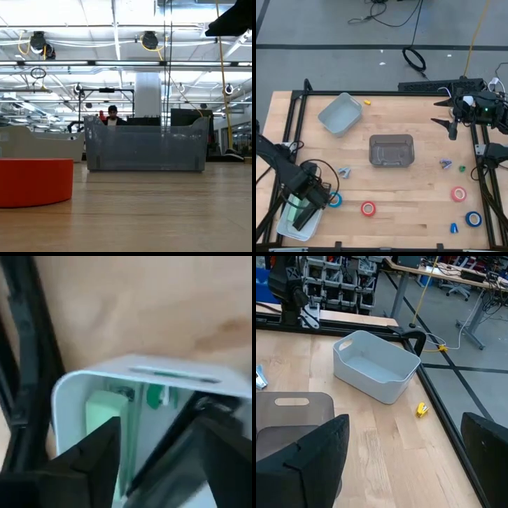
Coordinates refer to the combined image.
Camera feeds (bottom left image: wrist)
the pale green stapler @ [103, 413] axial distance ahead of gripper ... 6.5 centimetres.
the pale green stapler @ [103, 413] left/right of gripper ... Left.
